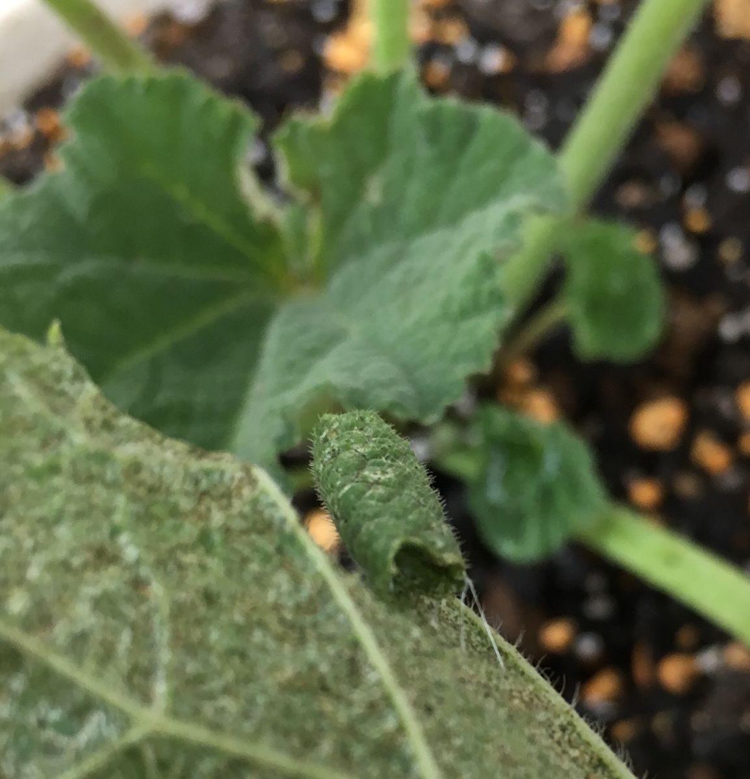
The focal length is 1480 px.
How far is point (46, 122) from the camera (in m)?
0.228
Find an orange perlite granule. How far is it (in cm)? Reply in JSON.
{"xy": [659, 424], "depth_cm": 19.9}
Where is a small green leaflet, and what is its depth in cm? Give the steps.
Pixel: (530, 483)
Edges: (502, 409), (555, 549)
Apparent span = √((555 - 502)² + (549 - 409)²) = 150 px
True span ≈ 1.8 cm
Distance from the camera = focal length · true span / apparent span = 1480 · 1.8 / 150 = 17.8 cm
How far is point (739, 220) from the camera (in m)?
0.209
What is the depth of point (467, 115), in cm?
14.9
